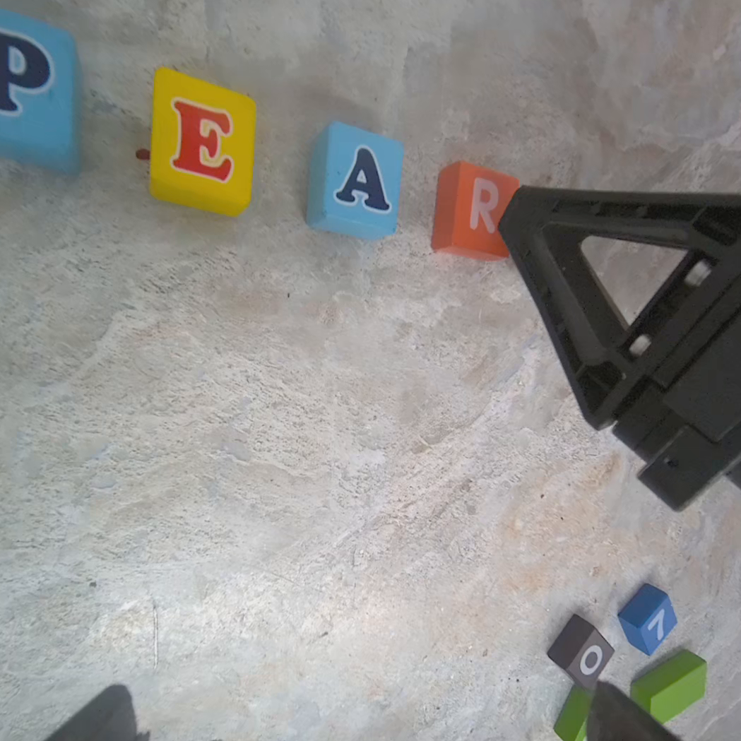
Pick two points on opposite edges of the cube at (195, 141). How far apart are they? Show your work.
True span ≈ 2.9 cm
Opposite edges: (151, 139), (254, 144)
Apparent span = sqrt((254 - 151)^2 + (144 - 139)^2) = 103 px
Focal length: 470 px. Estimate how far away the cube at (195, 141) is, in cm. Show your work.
Distance = focal length * true span / apparent span = 470 * 2.9 / 103 = 13.2 cm
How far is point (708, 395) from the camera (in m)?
0.122
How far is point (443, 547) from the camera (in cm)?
23.0
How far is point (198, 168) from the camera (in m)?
0.140
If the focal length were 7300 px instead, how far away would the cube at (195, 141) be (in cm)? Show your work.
Distance = focal length * true span / apparent span = 7300 * 2.9 / 103 = 205.5 cm
